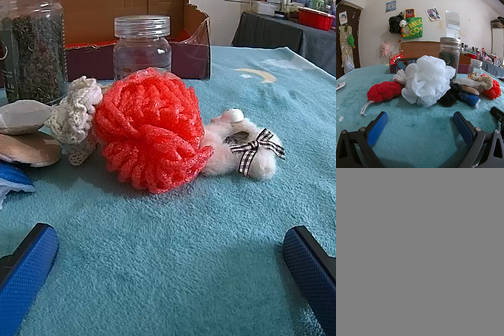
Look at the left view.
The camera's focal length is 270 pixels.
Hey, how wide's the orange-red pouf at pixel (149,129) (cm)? 5.0 centimeters
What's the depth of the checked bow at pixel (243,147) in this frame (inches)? 6.0 inches
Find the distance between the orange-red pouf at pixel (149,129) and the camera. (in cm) 12.1 centimeters
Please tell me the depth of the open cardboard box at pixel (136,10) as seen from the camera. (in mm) 482 millimeters
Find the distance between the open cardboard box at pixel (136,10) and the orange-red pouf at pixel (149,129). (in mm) 451 millimeters
